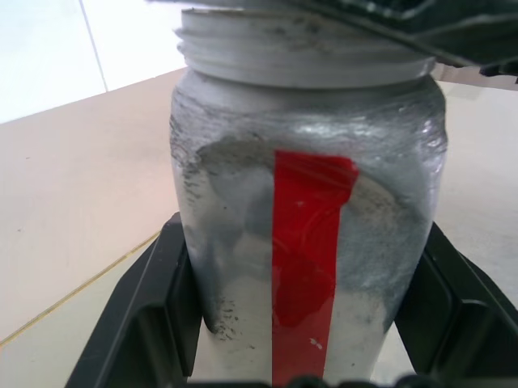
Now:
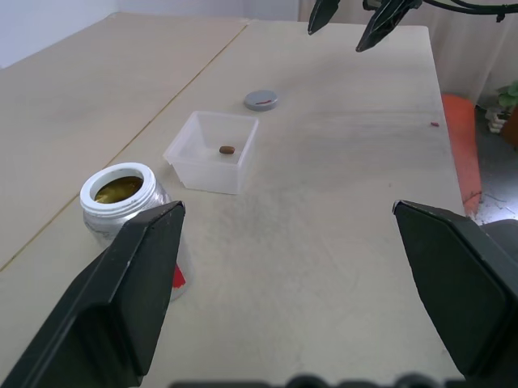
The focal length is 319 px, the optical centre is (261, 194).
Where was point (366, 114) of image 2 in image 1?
out of view
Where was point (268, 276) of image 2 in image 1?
out of view
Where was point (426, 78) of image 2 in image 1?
out of view
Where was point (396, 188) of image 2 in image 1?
out of view
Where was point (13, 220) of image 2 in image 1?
[31, 296]
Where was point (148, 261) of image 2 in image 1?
on the gripper
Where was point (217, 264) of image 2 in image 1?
out of view
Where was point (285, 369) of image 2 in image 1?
out of view
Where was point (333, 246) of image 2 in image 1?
out of view
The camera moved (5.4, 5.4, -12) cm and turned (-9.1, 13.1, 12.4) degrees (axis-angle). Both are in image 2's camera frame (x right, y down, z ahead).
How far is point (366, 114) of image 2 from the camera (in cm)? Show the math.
Same point in image 1: out of view, so can't triangulate
Depth by eye: about 42.9 cm
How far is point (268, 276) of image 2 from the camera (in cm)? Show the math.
Same point in image 1: out of view, so can't triangulate
Depth by eye: about 25.7 cm
